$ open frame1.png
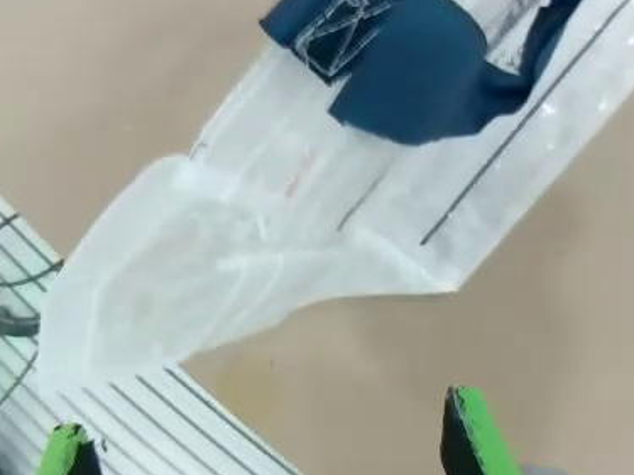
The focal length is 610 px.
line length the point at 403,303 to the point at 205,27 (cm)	25.1
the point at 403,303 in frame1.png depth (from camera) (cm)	42.2
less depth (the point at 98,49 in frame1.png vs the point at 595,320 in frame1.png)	point at 595,320 in frame1.png
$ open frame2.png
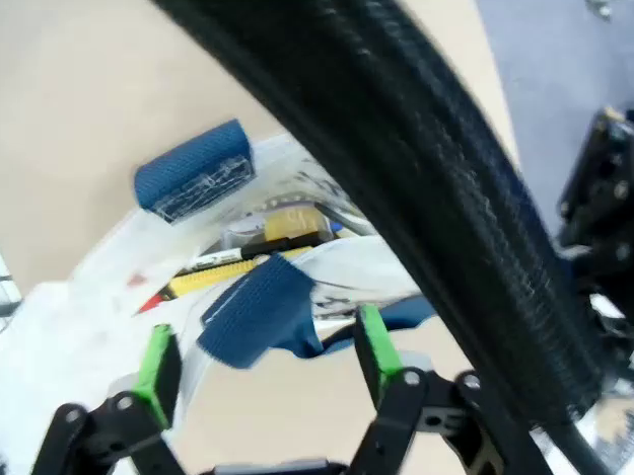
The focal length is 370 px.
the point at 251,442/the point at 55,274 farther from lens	point at 251,442
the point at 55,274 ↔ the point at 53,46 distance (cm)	24.5
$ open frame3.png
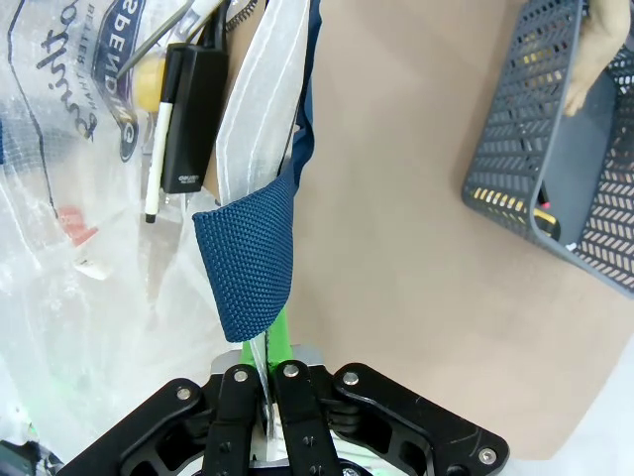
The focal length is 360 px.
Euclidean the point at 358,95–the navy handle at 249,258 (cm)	29.4
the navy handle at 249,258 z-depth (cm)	9.7
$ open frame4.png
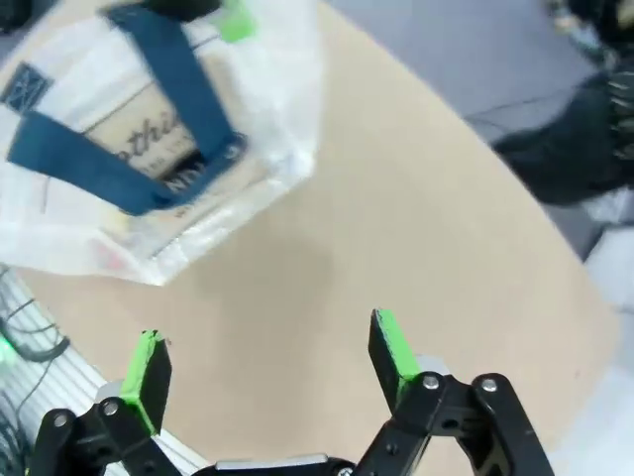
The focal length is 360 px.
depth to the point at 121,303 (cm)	44.6
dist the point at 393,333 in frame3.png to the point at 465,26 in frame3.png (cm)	36.4
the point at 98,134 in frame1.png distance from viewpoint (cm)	45.4
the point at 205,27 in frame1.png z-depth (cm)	44.0
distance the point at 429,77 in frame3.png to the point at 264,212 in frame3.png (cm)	32.4
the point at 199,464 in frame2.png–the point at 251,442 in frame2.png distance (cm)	8.2
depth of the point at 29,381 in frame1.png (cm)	65.5
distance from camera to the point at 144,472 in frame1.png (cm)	64.2
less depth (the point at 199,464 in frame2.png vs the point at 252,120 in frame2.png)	point at 252,120 in frame2.png
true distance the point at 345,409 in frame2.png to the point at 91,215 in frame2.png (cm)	37.2
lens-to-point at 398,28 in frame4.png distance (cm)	143.7
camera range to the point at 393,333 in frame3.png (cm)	39.4
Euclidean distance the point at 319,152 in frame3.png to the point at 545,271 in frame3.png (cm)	31.9
